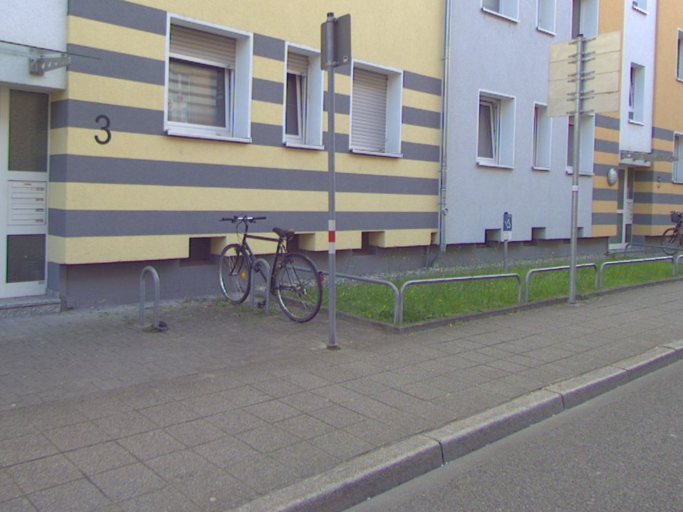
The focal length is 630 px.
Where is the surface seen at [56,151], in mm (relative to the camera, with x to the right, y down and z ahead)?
(-3014, -1052, 6302)

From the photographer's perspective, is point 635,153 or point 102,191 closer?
point 102,191

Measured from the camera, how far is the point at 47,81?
19.6ft

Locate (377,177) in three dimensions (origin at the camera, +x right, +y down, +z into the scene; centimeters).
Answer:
(54, -118, 990)

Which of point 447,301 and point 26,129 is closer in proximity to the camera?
point 26,129

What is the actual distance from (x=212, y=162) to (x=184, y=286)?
1497 mm

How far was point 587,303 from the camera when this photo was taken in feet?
29.2

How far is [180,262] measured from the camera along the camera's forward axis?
761cm

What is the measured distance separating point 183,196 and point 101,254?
1216 mm

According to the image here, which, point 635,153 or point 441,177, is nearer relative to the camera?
point 441,177

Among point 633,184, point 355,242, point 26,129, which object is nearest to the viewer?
point 26,129

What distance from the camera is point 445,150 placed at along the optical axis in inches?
433

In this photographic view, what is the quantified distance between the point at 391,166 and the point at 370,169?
20.3 inches

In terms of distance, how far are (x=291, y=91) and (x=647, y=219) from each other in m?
12.4

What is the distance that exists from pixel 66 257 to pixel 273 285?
223 cm

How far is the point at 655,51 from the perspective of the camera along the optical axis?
17.1 m

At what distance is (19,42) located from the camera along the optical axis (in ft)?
18.7

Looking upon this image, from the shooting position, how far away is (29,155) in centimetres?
629

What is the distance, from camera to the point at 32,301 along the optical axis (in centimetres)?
614

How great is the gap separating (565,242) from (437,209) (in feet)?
16.3

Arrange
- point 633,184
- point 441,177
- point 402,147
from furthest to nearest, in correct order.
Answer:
point 633,184
point 441,177
point 402,147

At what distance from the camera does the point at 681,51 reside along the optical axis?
19.2 m

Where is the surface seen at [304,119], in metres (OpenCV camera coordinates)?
(-0.54, -1.88, 8.90)
